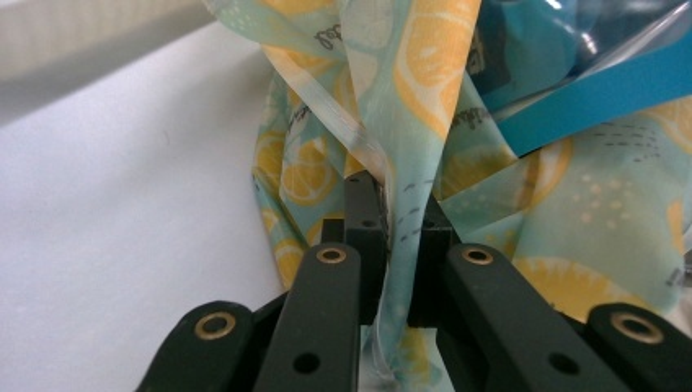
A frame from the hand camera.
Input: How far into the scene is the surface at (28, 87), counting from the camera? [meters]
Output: 0.124
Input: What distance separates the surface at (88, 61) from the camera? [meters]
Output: 0.138
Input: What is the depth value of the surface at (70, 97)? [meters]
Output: 0.131
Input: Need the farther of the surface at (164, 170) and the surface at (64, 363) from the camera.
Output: surface at (164, 170)
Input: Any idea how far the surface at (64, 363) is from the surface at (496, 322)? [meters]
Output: 0.125
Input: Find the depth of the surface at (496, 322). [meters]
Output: 0.055
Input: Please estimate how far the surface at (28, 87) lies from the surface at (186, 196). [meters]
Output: 0.064
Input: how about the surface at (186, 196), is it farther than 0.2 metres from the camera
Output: no
